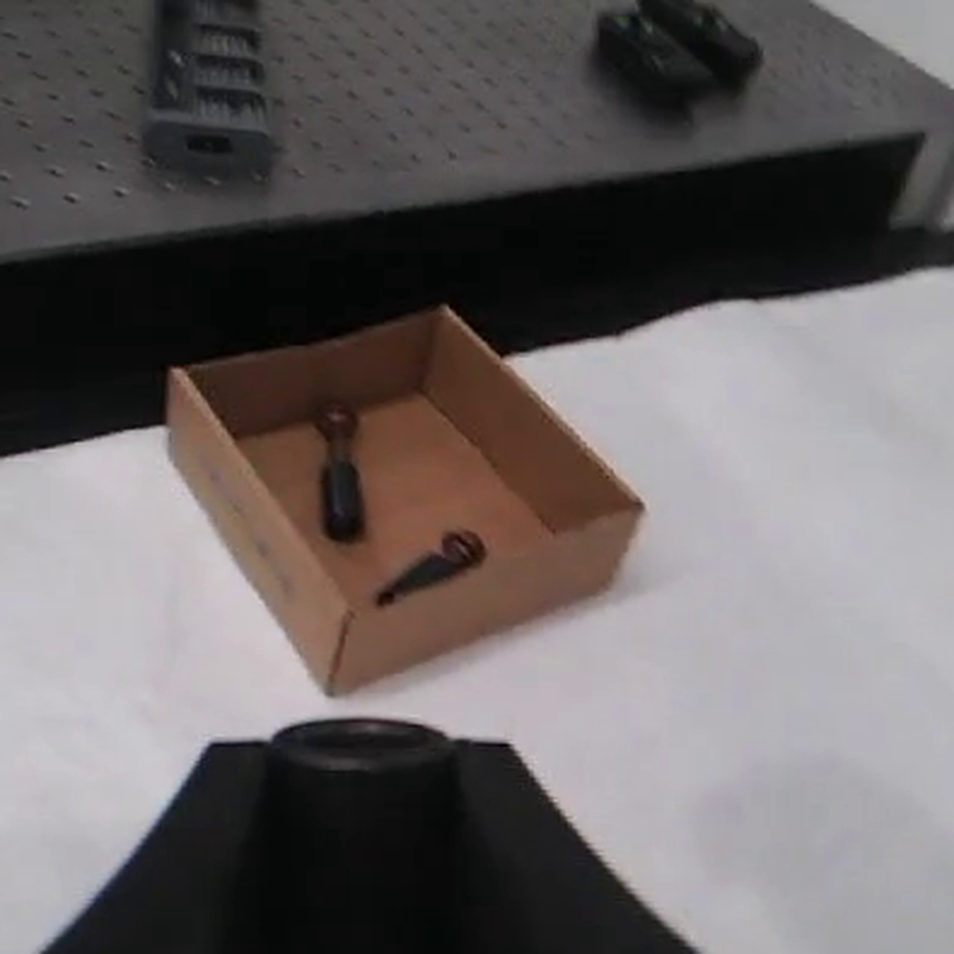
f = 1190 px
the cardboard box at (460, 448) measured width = 16 cm
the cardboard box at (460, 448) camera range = 57 cm
